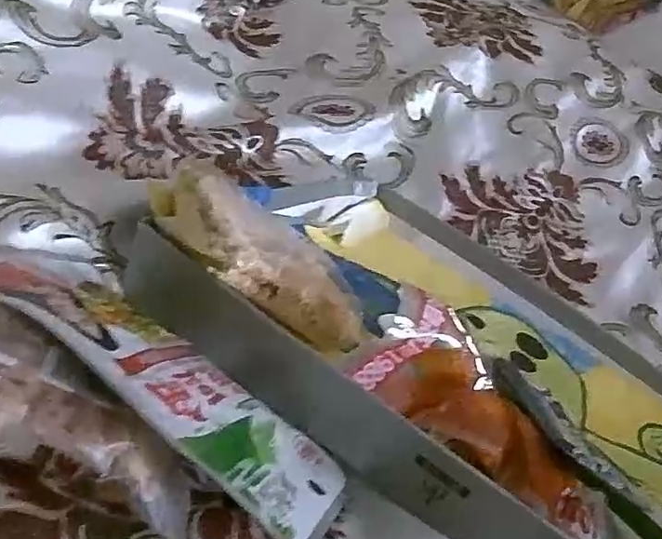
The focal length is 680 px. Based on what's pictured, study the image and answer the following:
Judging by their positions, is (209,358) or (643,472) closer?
(209,358)

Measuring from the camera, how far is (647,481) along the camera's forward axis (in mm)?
365

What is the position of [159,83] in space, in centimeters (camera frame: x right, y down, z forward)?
(-12.1, -13.4, 46.7)

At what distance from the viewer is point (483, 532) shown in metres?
0.24

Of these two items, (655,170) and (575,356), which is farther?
(655,170)

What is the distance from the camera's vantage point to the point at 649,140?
0.72 meters

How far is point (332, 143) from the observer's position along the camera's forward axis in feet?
1.85

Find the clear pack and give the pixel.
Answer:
(33, 399)

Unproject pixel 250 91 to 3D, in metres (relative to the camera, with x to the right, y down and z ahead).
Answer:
(-0.072, -0.158, 0.596)

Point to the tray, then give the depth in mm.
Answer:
(479,502), 243 mm

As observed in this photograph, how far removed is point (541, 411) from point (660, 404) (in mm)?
220

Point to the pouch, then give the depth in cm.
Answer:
(218, 418), 22.2 cm

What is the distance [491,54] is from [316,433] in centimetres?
57.2

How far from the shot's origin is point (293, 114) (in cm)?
55.7

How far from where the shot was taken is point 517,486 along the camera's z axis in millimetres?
249

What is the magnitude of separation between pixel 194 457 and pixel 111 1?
0.40 m

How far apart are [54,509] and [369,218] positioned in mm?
345

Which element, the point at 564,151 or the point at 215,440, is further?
the point at 564,151

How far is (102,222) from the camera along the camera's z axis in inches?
12.51

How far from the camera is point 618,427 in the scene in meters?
0.41
